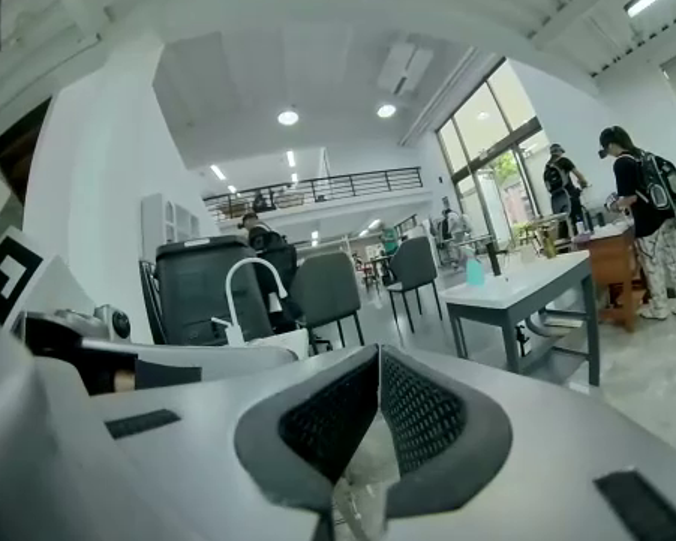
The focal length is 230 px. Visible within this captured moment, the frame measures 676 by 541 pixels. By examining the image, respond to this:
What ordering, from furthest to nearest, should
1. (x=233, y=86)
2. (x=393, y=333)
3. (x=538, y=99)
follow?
(x=233, y=86) > (x=538, y=99) > (x=393, y=333)

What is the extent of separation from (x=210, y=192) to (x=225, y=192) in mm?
483

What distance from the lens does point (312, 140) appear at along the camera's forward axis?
6437 mm

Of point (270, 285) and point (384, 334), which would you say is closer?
point (270, 285)

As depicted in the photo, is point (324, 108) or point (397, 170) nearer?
point (324, 108)

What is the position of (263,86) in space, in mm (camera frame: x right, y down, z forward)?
(-2218, -4760, 4853)

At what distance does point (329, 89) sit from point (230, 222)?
4687mm

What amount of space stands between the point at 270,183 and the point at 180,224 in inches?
203.54

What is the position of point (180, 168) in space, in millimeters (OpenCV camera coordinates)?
(-2360, -1381, 2871)

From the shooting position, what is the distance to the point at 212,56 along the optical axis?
143.80 inches

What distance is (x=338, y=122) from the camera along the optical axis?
6.317 metres

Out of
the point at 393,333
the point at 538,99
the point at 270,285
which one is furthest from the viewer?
the point at 538,99

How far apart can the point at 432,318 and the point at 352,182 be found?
5.742m

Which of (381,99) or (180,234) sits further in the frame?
(381,99)

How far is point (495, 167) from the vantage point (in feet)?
14.248

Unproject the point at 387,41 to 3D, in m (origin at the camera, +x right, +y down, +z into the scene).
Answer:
(0.903, -5.225, 3.547)

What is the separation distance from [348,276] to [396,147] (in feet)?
23.746

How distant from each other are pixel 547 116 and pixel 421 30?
340.2cm

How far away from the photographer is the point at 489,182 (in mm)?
4712

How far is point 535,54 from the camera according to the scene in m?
1.116

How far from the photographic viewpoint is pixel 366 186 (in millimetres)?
6851

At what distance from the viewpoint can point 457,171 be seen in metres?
5.485

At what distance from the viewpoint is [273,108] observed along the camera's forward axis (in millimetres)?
5683
